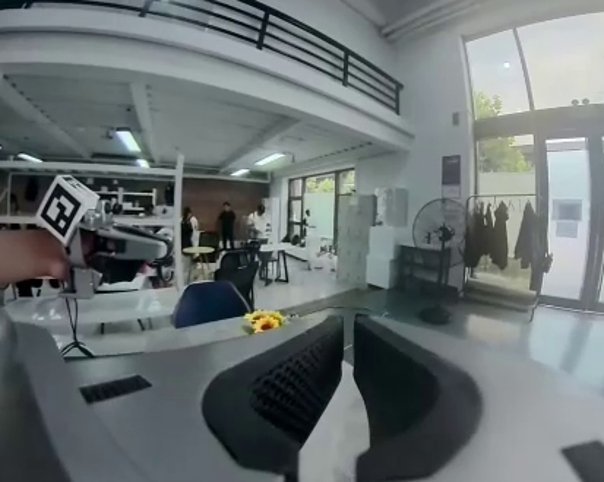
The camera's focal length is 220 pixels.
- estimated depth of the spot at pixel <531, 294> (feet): 6.4
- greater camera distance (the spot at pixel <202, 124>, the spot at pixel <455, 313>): spot at pixel <202, 124>
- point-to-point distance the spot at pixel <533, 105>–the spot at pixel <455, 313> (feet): 10.5
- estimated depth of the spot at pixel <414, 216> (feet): 11.1
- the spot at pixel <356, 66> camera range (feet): 8.6
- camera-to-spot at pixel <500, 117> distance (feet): 6.8
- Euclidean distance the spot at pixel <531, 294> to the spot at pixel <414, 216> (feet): 7.1
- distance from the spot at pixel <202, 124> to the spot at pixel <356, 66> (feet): 8.7
